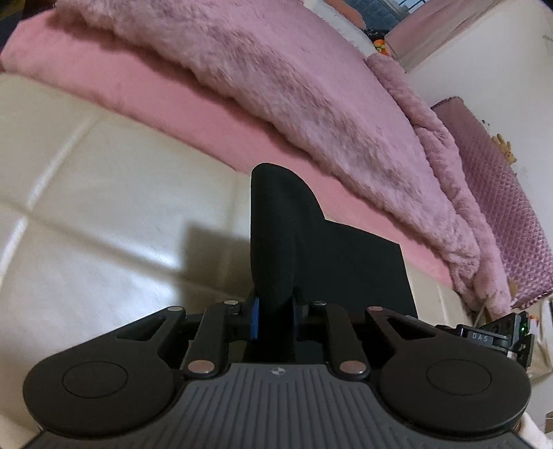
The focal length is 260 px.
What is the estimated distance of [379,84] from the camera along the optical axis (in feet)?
4.077

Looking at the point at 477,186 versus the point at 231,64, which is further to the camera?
the point at 477,186

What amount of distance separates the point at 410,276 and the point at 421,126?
3.690 feet

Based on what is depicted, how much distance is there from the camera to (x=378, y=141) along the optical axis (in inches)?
15.47

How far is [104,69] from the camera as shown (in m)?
0.215

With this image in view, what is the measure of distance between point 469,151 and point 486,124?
542 mm

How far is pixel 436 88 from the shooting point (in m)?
1.794

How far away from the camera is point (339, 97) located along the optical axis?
350 mm

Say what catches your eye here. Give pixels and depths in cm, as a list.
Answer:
- pink sheet (166,104): 26.3 cm
- cream leather cushion (104,214): 18.8 cm

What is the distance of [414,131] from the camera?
1.217m

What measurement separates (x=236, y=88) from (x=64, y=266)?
0.896 feet

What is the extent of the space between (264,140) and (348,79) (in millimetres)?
527

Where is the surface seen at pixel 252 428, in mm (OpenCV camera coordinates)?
(-5, 39, 40)

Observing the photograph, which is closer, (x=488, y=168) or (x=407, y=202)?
(x=407, y=202)

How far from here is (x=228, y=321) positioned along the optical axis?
92mm

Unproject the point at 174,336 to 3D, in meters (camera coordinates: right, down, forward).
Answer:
(-0.034, 0.035, 0.076)

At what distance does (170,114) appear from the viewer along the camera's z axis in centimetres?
26.7

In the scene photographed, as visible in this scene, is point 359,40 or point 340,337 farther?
point 359,40
